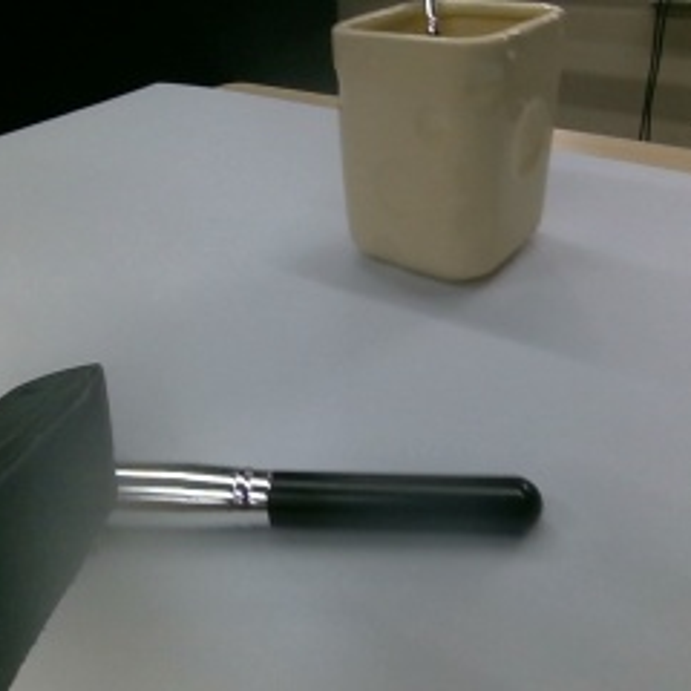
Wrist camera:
<question>Camera distance of the cup at pixel 450,93? [inches]</question>
<answer>approx. 9.4 in</answer>
<question>Check the length of the glossy black handle at pixel 318,499. [inches]</question>
<answer>approx. 3.1 in</answer>
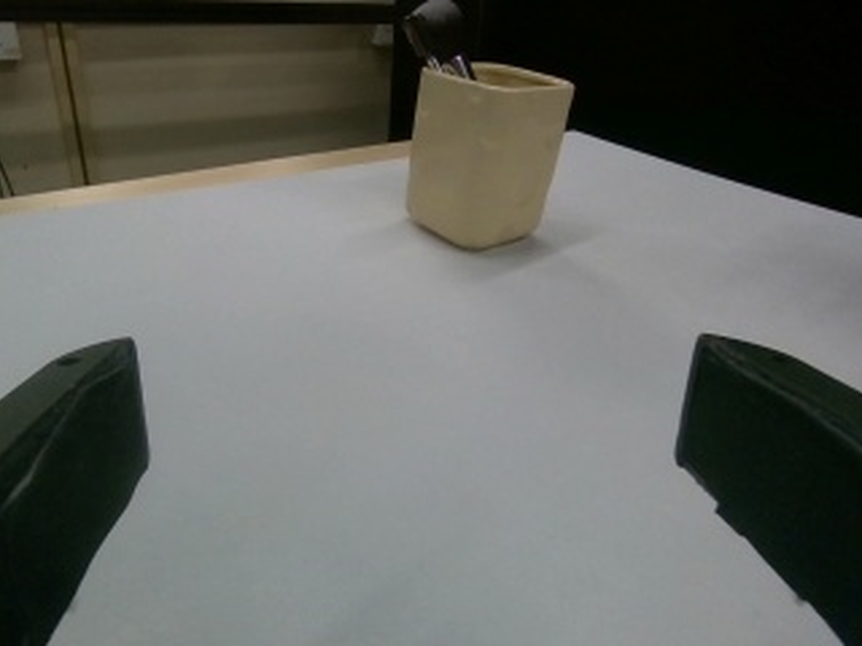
<question>Camera distance of the cream square cup at pixel 488,127? [inches]</question>
<answer>approx. 14.0 in</answer>
